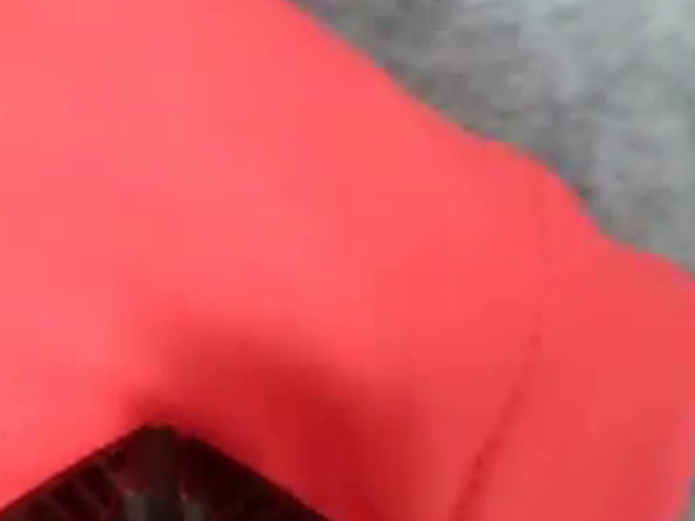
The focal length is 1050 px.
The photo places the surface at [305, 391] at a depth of 12.1 cm.
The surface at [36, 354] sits 11.8 cm from the camera.
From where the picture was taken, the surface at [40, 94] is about 10.9 cm away.
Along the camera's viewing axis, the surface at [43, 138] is 11.0 cm out.
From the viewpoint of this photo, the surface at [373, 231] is 11.5 cm away.
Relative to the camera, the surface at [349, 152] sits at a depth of 11.3 cm.
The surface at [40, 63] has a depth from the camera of 10.8 cm.
